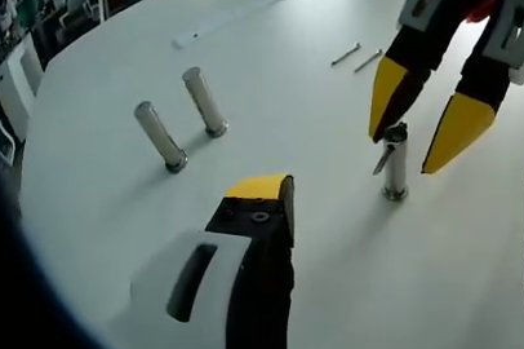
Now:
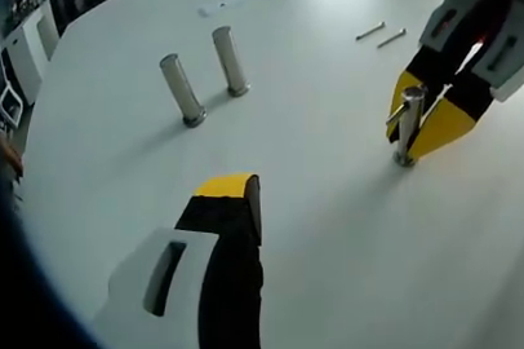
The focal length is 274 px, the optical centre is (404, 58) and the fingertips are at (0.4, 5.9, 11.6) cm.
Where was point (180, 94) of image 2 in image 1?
[159, 141]
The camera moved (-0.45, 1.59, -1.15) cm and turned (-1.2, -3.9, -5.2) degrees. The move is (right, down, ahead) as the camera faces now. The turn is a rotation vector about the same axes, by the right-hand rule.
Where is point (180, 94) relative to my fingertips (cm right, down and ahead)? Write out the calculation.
In image 1: (159, 141)
Lens distortion: too large to triangulate
Estimated depth ≈ 17.0 cm
Right of the camera ≈ -18.7 cm
Down from the camera ≈ 3.0 cm
Offset = (right, down, depth) - fingertips = (-18.7, 3.0, 17.0) - (0.4, 5.9, 11.6) = (-19.1, -2.9, 5.4) cm
Between the fingers? no
